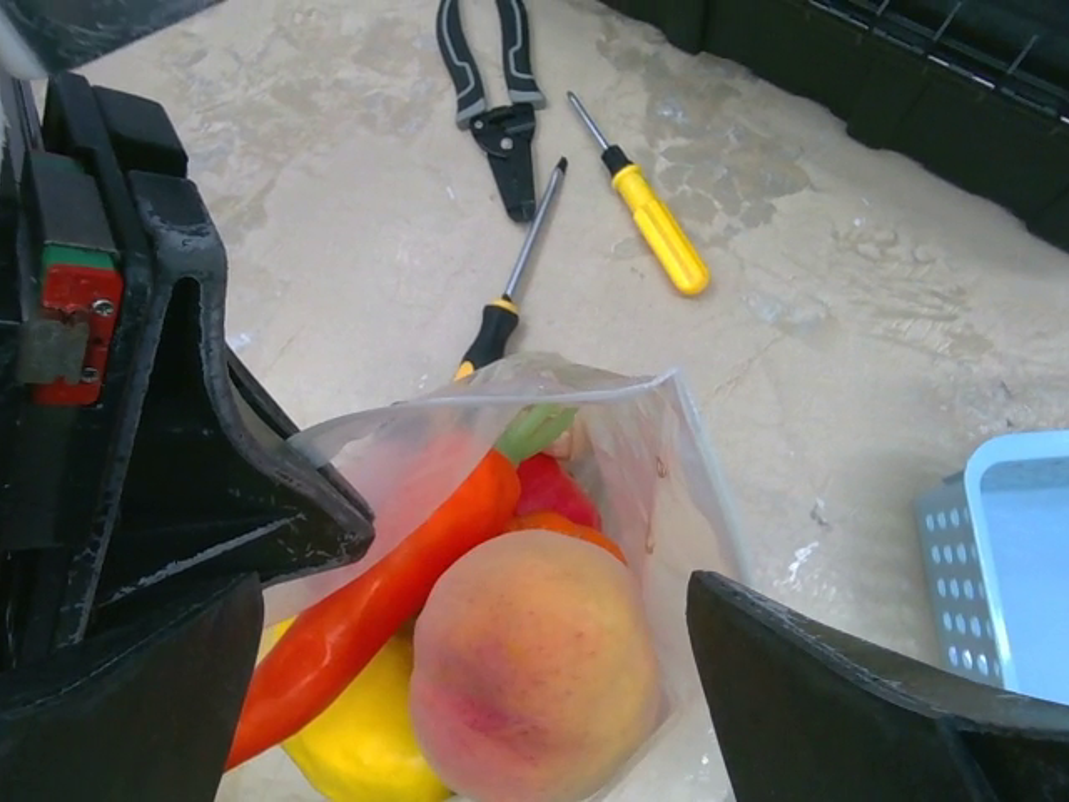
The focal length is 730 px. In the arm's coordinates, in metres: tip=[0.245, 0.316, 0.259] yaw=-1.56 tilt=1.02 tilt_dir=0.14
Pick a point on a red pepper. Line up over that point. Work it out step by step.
Red pepper: pixel (553, 493)
Going straight down, the gripper lands at: (512, 595)
Gap right in the image ≈ 0.003 m
Gap up in the image ≈ 0.043 m
Image right, in the arm's axes = (cos(yaw), sin(yaw)) = (cos(-1.56), sin(-1.56)) = (0.011, -1.000)
Image up, in the arm's axes = (-sin(yaw), cos(yaw)) = (1.000, 0.011)
Move = gap right × image right + gap up × image up = 0.003 × (0.011, -1.000) + 0.043 × (1.000, 0.011) = (0.043, -0.003) m
New position = tip + move = (0.245, 0.316) + (0.043, -0.003) = (0.288, 0.313) m
Distance to move = √(0.043² + (-0.003)²) = 0.043 m
Already lined up (within 0.02 m)? 0.043 ≥ 0.02, so no
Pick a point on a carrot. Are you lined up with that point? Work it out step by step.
Carrot: pixel (341, 630)
Going straight down, the gripper lands at: (512, 595)
Gap right in the image ≈ -0.054 m
Gap up in the image ≈ -0.008 m
Image right, in the arm's axes = (cos(yaw), sin(yaw)) = (cos(-1.56), sin(-1.56)) = (0.011, -1.000)
Image up, in the arm's axes = (-sin(yaw), cos(yaw)) = (1.000, 0.011)
Move = gap right × image right + gap up × image up = -0.054 × (0.011, -1.000) + (-0.008) × (1.000, 0.011) = (-0.009, 0.054) m
New position = tip + move = (0.245, 0.316) + (-0.009, 0.054) = (0.236, 0.370) m
Distance to move = √((-0.009)² + 0.054²) = 0.055 m
Lined up (within 0.02 m)? 0.055 ≥ 0.02, so no
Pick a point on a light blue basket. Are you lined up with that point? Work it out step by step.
Light blue basket: pixel (1049, 525)
Going straight down, the gripper lands at: (512, 595)
Gap right in the image ≈ 0.230 m
Gap up in the image ≈ 0.033 m
Image right, in the arm's axes = (cos(yaw), sin(yaw)) = (cos(-1.56), sin(-1.56)) = (0.011, -1.000)
Image up, in the arm's axes = (-sin(yaw), cos(yaw)) = (1.000, 0.011)
Move = gap right × image right + gap up × image up = 0.230 × (0.011, -1.000) + 0.033 × (1.000, 0.011) = (0.036, -0.230) m
New position = tip + move = (0.245, 0.316) + (0.036, -0.230) = (0.281, 0.086) m
Distance to move = √(0.036² + (-0.230)²) = 0.233 m
Lined up (within 0.02 m)? 0.233 ≥ 0.02, so no
